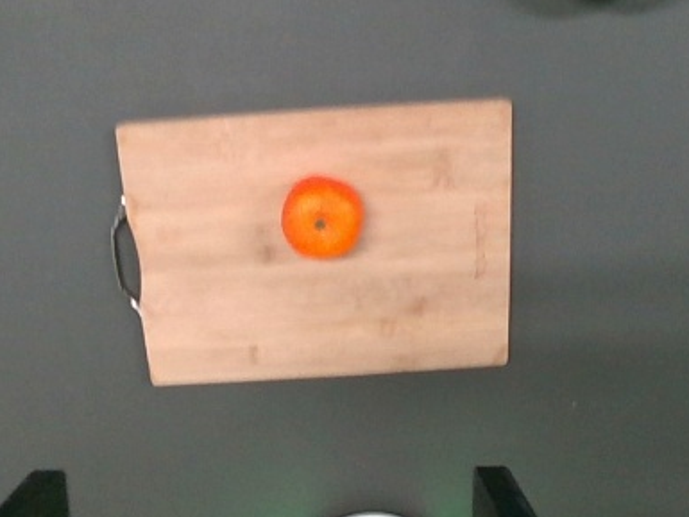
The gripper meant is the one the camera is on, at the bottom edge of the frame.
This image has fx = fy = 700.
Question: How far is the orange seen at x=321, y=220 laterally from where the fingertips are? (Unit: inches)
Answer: right by 0.5 in

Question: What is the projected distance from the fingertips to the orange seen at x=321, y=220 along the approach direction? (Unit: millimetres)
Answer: 381 mm

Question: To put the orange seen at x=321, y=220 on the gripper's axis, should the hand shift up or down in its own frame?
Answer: up

